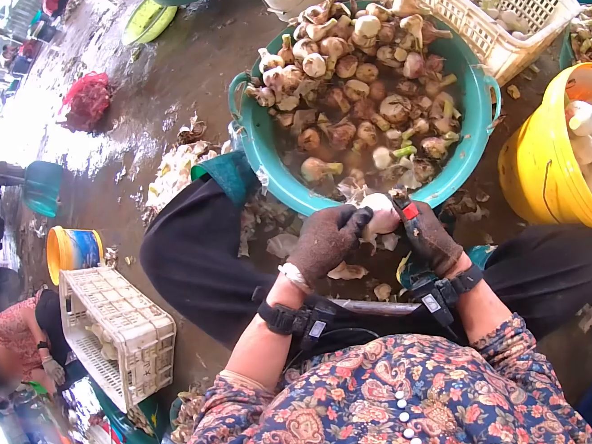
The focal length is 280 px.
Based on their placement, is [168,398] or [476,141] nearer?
[476,141]

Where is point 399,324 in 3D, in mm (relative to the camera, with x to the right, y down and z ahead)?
(151, 155, 374)

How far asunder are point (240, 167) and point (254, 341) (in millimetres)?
432

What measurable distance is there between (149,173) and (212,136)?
1.114 ft

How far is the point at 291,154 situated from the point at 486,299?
1.697ft

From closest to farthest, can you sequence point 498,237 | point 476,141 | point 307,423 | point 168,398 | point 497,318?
point 307,423, point 497,318, point 476,141, point 498,237, point 168,398

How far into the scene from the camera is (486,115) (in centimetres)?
42.5

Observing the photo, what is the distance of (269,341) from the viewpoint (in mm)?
325

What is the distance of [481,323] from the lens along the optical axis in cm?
28.3

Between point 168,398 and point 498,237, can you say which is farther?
point 168,398

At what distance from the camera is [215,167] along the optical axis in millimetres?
572

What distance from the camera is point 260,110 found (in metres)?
0.627

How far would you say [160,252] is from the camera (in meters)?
0.395

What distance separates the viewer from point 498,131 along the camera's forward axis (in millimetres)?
559

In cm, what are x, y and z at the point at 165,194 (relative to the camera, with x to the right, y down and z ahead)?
(-37.9, -7.9, 73.3)

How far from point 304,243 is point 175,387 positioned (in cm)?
111.6

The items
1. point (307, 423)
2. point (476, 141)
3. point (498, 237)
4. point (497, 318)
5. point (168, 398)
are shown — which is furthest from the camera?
point (168, 398)

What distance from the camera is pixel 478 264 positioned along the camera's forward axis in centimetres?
39.6

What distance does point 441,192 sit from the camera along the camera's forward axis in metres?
0.466

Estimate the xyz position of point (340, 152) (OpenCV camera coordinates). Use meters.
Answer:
(0.096, -0.155, 0.599)

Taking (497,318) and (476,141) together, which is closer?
(497,318)

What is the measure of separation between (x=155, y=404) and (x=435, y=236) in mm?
1273

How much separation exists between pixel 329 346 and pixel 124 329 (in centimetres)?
76.0
